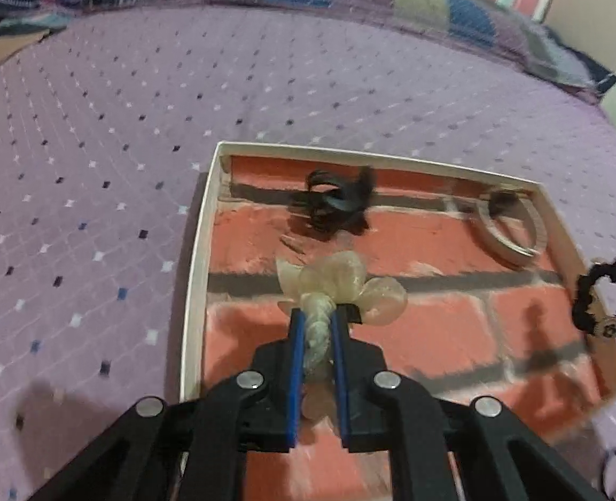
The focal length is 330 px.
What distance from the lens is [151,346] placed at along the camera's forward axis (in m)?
0.17

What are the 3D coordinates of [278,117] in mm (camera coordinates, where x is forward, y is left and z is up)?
(326, 32, 139)

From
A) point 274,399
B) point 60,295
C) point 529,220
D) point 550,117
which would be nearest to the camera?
point 274,399

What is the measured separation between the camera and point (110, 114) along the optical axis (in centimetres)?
29.5

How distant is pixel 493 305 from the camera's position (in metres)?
0.23

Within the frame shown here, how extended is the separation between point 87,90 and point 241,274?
1.124 ft

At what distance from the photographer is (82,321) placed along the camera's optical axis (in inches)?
6.66

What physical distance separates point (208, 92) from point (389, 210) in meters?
0.25

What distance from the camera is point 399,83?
0.44m

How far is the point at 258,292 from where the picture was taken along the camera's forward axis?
0.20 meters

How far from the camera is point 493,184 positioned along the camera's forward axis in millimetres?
287

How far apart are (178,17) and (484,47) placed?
0.81 m

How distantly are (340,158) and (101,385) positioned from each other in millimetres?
234

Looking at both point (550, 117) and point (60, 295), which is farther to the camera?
point (550, 117)

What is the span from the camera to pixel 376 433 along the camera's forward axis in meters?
0.06

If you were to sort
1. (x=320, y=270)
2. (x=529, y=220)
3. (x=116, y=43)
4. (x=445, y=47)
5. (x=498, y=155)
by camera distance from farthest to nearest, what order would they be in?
1. (x=445, y=47)
2. (x=116, y=43)
3. (x=498, y=155)
4. (x=529, y=220)
5. (x=320, y=270)

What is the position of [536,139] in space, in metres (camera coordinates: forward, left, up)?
(0.441, -0.392, 0.185)

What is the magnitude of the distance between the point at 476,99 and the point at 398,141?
28.1 centimetres

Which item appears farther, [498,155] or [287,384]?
[498,155]

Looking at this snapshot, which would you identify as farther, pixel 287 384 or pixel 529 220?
pixel 529 220

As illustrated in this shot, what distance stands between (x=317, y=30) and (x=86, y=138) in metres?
0.50

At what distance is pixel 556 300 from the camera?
0.24 m

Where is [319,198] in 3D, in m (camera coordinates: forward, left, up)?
(0.229, -0.008, 0.037)
